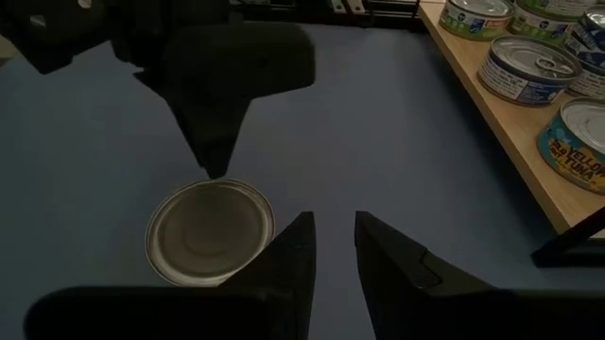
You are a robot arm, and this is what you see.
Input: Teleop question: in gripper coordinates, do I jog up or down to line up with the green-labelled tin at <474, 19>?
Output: You'd move up.
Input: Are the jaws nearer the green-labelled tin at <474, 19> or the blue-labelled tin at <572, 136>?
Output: The blue-labelled tin, it's closer.
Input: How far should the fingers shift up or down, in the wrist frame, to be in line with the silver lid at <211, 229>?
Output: A correction of 60 millimetres down.
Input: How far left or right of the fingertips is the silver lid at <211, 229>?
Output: 78 millimetres left, approximately.
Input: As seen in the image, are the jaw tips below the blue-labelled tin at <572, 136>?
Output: Yes.
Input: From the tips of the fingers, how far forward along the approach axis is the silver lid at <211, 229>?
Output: 95 millimetres from the fingertips.
